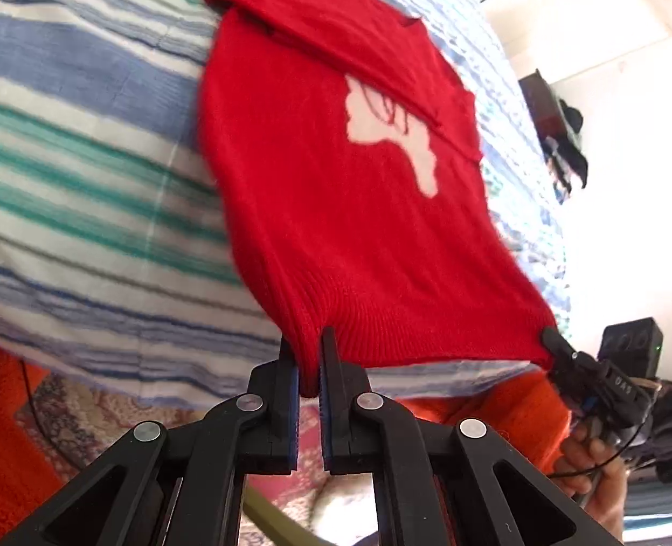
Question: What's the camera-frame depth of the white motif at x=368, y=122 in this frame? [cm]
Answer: I'd say 26.2 centimetres.

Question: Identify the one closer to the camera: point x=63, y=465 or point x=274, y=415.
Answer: Closer: point x=274, y=415

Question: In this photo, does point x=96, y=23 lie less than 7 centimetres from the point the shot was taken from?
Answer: No

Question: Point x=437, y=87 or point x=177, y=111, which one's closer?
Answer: Point x=177, y=111, it seems.

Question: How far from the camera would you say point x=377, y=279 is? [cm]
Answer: Around 21.4 centimetres.

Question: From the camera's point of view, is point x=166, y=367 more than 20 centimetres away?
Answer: No

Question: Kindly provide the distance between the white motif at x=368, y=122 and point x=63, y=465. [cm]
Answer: ~71.4 centimetres

